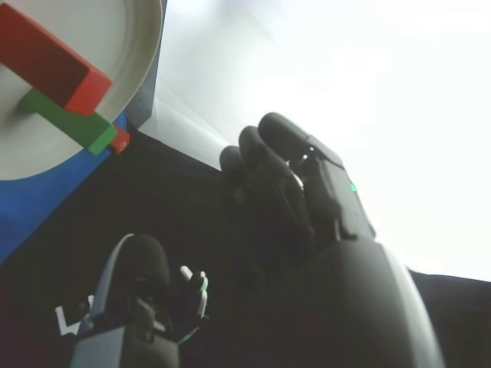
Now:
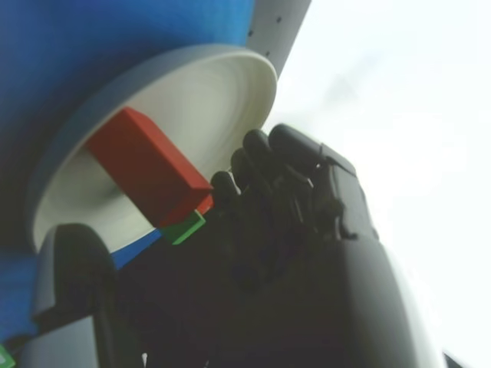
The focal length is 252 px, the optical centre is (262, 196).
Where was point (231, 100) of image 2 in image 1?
[121, 14]
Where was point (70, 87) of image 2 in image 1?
out of view
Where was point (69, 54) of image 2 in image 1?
out of view
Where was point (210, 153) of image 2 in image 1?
[114, 77]
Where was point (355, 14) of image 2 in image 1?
out of view
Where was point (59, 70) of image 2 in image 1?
out of view
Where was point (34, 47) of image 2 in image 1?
out of view
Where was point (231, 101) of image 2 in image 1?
[122, 15]
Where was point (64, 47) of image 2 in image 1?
out of view
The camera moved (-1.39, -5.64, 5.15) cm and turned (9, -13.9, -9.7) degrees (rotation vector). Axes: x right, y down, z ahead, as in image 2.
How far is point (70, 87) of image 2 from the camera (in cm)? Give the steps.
Same point in image 1: out of view, so can't triangulate
Estimated depth ~ 10.5 cm
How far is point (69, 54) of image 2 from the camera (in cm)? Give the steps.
Same point in image 1: out of view, so can't triangulate
Estimated depth ~ 9.4 cm
